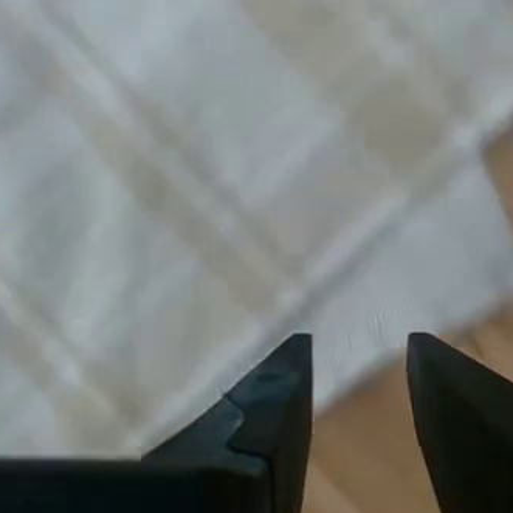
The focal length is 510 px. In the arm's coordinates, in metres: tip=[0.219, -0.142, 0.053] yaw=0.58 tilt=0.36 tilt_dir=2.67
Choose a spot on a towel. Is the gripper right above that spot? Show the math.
Towel: at (148, 183)
Going straight down, the gripper lands at: (379, 325)
Offset right in the image ≈ -0.083 m
Offset up in the image ≈ 0.050 m
Image right, in the arm's axes = (cos(yaw), sin(yaw)) = (cos(0.58), sin(0.58)) = (0.836, 0.548)
Image up, in the arm's axes = (-sin(yaw), cos(yaw)) = (-0.548, 0.836)
Move = offset right × image right + offset up × image up = -0.083 × (0.836, 0.548) + 0.050 × (-0.548, 0.836) = (-0.097, -0.004) m
Goal = tip + move = (0.219, -0.142) + (-0.097, -0.004) = (0.122, -0.146) m
Distance to move = √((-0.097)² + (-0.004)²) = 0.097 m
Lined up (within 0.02 m)? 0.097 ≥ 0.02, so no
